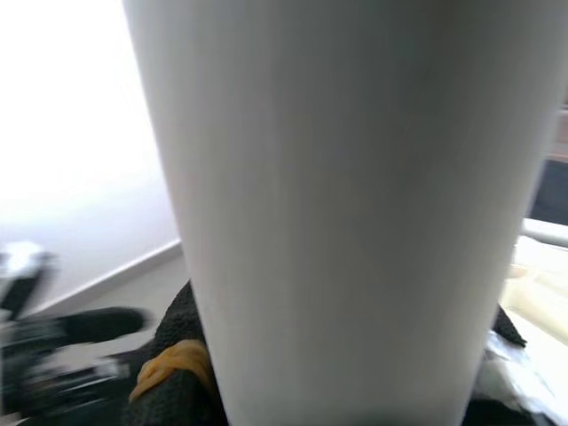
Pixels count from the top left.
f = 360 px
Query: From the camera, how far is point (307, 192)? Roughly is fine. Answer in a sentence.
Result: I'd estimate 51 mm.
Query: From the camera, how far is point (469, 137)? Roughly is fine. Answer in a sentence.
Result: I'd estimate 48 mm.
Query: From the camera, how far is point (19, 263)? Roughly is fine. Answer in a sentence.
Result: I'd estimate 209 mm.
